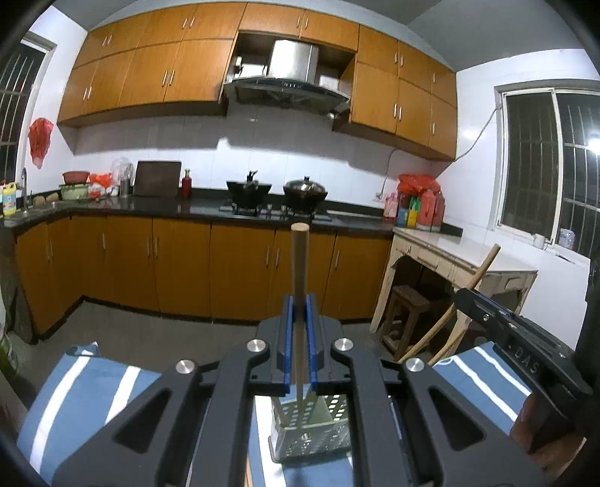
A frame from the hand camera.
Give the depth of point (358, 181) relative to the camera.
Depth: 1.92 meters.

Give the depth of point (353, 358) relative to the camera.
Depth: 0.07 meters.

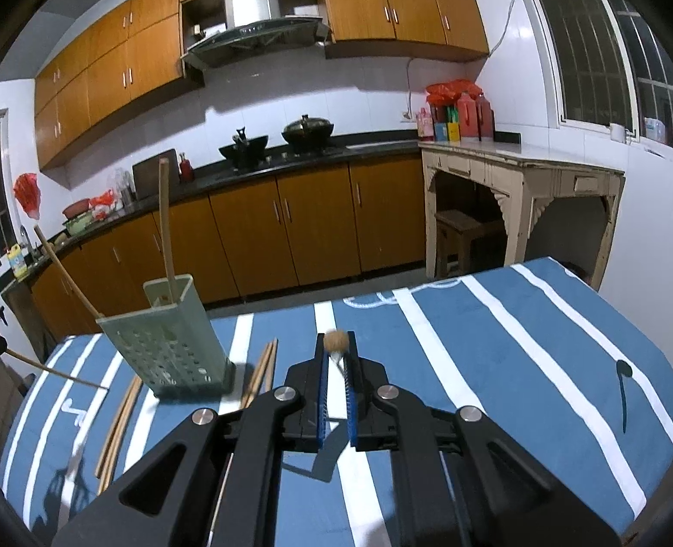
Give the depth of point (123, 369) relative to the camera.
Depth: 0.33 meters.

Give the depth of point (431, 401) relative to the camera.
Depth: 0.25 meters.

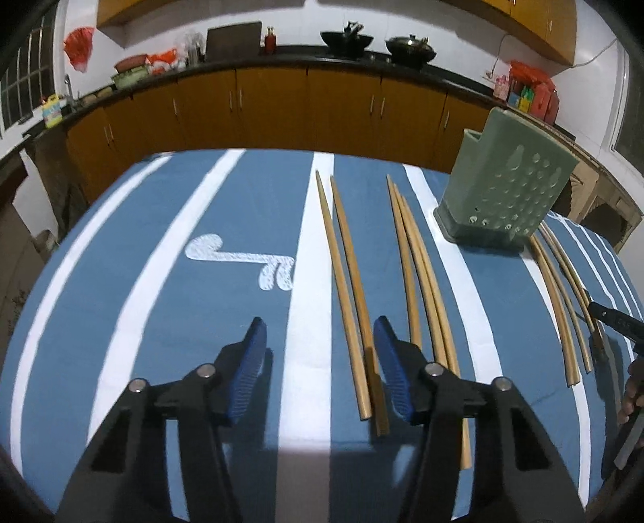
Give the depth of point (226, 134) relative to the camera.
Depth: 1.23 meters.

Give the depth of point (380, 287) relative to the camera.
Depth: 0.18 meters.

